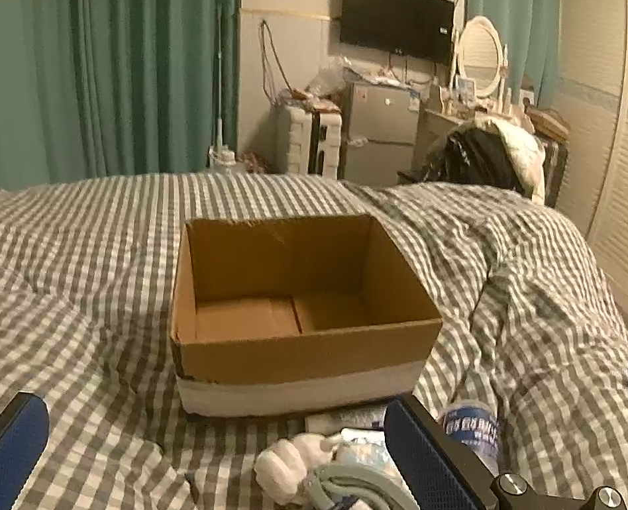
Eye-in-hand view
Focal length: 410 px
Query: How far is the bed at 73,285 from where the picture was taken?
Result: 458 millimeters.
Query: camera to the box at 301,352 distance pls
Result: 299 millimeters.
Query: Tell which is farther away: the point at 148,351 or the point at 448,181.
Result: The point at 448,181.
Query: Say how far the bed at 73,285 is from the box at 301,352.
Result: 341 millimeters.
Query: Depth estimate for the point at 139,65, please.
Result: 2007 millimeters.
